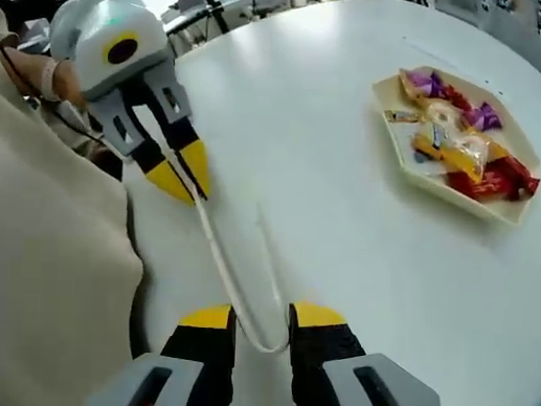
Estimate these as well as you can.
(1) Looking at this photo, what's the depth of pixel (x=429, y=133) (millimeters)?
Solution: 146
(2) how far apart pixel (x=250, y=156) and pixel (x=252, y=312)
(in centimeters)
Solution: 15.1
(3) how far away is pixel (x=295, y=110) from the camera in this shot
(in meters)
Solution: 0.247
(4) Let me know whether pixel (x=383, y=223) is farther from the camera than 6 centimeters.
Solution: yes
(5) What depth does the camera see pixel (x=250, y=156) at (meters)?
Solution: 0.227
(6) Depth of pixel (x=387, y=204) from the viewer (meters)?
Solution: 0.161
